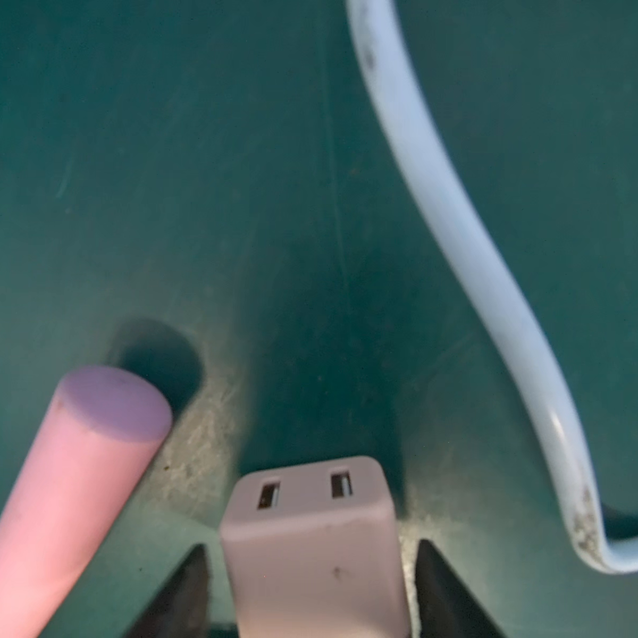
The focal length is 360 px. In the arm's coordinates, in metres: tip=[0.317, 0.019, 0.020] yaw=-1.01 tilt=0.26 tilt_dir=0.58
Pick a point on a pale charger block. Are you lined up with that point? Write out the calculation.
Pale charger block: at (312, 557)
Where the gripper would land: (311, 550)
Gap right in the picture ≈ 0.001 m
Gap up in the picture ≈ 0.010 m
Picture right, in the arm's axes = (cos(yaw), sin(yaw)) = (cos(-1.01), sin(-1.01)) = (0.532, -0.847)
Picture up, in the arm's axes = (-sin(yaw), cos(yaw)) = (0.847, 0.532)
Move = gap right × picture right + gap up × picture up = 0.001 × (0.532, -0.847) + 0.010 × (0.847, 0.532) = (0.009, 0.004) m
Target = tip + move = (0.317, 0.019) + (0.009, 0.004) = (0.326, 0.023) m
Length of the move = √(0.009² + 0.004²) = 0.010 m
Lined up (within 0.02 m)? 0.010 < 0.02, so yes
